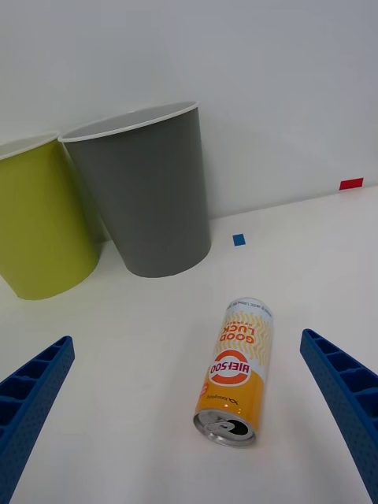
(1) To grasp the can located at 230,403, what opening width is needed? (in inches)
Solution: Approx. 1.9 inches.
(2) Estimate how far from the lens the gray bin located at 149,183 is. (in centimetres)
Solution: Approx. 40.2 centimetres.
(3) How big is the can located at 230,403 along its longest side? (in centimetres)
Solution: Approx. 14.0 centimetres.
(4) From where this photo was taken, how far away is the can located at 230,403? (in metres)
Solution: Approx. 0.238 metres.
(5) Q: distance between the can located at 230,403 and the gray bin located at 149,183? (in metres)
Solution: Approx. 0.277 metres.
